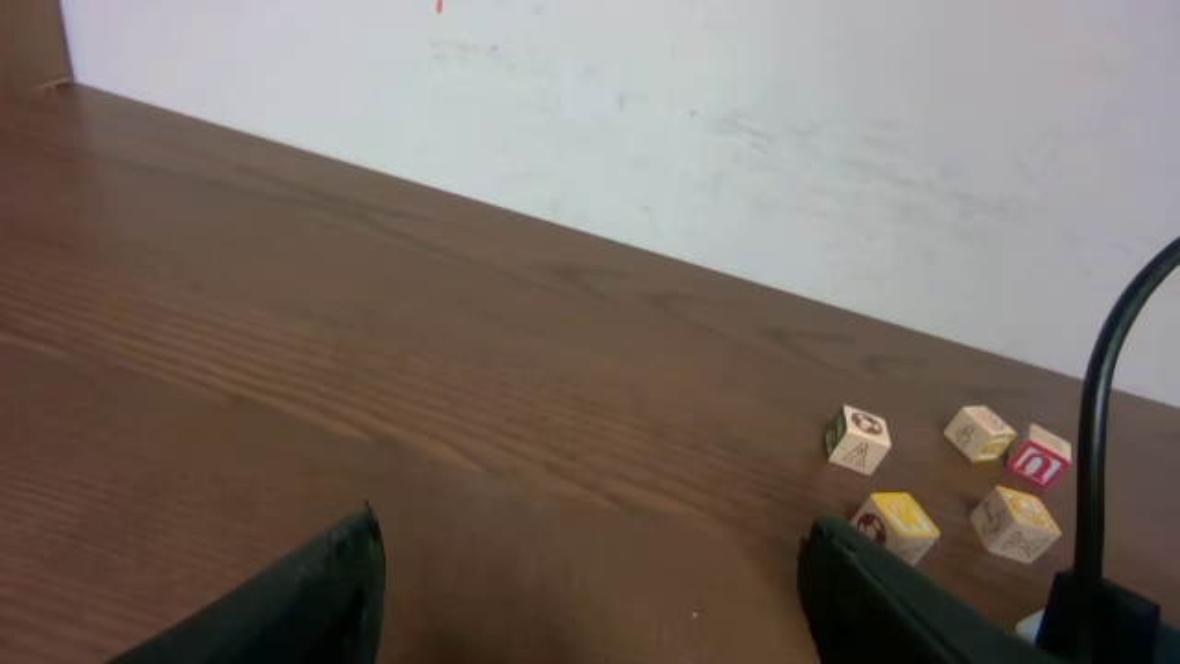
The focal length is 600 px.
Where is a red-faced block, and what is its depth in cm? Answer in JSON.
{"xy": [1038, 460], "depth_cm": 43.5}
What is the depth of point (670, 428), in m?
0.39
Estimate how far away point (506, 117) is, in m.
0.55
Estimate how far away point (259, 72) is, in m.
0.56
